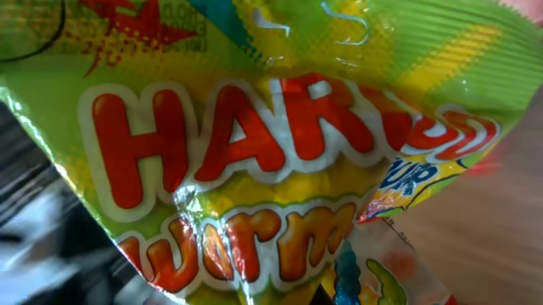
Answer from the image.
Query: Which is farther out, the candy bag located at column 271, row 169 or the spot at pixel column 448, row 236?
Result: the spot at pixel column 448, row 236
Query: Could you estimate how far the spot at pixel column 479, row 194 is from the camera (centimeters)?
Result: around 19.8 centimeters
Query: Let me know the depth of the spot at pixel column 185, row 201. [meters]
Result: around 0.068 meters
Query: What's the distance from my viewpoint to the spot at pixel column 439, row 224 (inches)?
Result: around 9.4 inches
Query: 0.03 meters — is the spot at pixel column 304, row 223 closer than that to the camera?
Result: no
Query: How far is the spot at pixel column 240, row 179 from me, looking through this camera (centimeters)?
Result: around 6.8 centimeters
